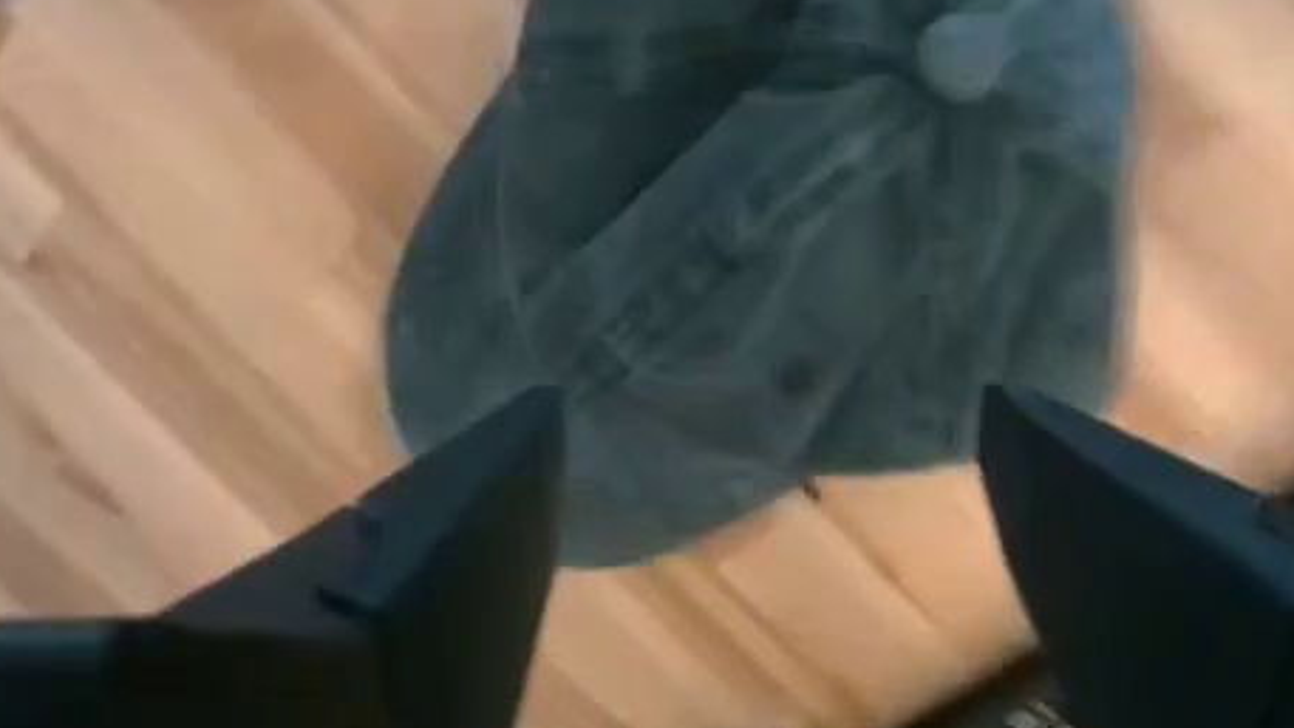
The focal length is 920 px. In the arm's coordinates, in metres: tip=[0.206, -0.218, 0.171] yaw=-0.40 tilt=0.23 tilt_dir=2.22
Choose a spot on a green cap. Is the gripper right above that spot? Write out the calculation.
Green cap: at (771, 177)
Spot straight below the gripper: (837, 260)
Error right in the image: about -0.014 m
Error up in the image: about 0.017 m
Image right, in the arm's axes = (cos(yaw), sin(yaw)) = (cos(-0.40), sin(-0.40)) = (0.921, -0.389)
Image up, in the arm's axes = (-sin(yaw), cos(yaw)) = (0.389, 0.921)
Move = error right * image right + error up * image up = -0.014 * (0.921, -0.389) + 0.017 * (0.389, 0.921) = (-0.006, 0.021) m
New position = tip + move = (0.206, -0.218) + (-0.006, 0.021) = (0.200, -0.197) m
Distance to move = sqrt((-0.006)^2 + 0.021^2) = 0.022 m
Lined up (within 0.02 m)? 0.022 >= 0.02, so no
